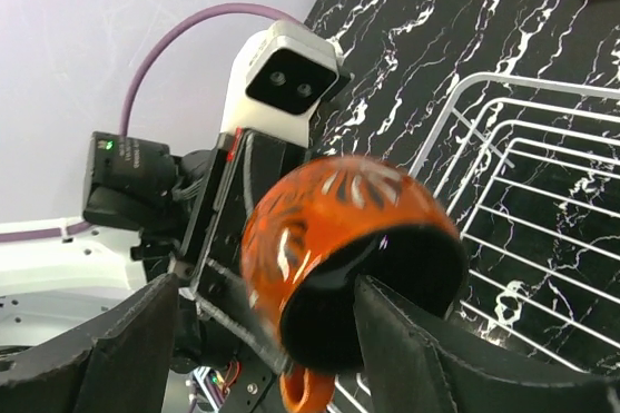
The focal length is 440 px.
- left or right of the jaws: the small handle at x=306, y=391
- With the gripper as reference, the small handle at x=306, y=391 sits to the right.
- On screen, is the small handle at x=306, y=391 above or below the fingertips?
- In the picture, the small handle at x=306, y=391 is below the fingertips.
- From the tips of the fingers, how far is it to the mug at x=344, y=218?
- Measured from the fingertips, the mug at x=344, y=218 is 3.7cm away.
